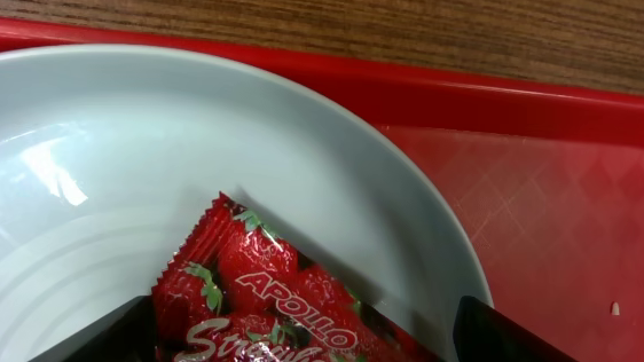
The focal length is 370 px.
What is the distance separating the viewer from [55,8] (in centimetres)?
8.6

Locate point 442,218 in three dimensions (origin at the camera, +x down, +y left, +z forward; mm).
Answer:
(10, -31, 97)

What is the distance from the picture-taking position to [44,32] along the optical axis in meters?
0.07

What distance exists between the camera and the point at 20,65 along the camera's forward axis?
0.228ft

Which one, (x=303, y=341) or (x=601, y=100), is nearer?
(x=303, y=341)

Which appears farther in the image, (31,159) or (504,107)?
(504,107)

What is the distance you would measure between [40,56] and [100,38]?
0.01 meters

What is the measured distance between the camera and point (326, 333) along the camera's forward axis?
0.08 meters

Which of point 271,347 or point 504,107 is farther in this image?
point 504,107

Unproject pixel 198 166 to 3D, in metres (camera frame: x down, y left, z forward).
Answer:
(-0.004, 0.032, 0.096)

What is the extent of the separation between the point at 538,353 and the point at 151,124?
0.09 m

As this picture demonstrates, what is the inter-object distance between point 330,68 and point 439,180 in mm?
51

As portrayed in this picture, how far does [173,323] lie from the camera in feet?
0.28

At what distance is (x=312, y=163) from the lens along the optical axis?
0.10m

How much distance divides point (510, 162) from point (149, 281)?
114 mm

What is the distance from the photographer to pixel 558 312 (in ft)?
0.44

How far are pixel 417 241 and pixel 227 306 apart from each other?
54mm

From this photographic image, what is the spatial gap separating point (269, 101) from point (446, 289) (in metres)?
0.07

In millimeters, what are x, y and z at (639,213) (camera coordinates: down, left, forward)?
(12, -116, 139)

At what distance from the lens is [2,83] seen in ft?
0.23

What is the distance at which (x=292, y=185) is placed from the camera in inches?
4.01
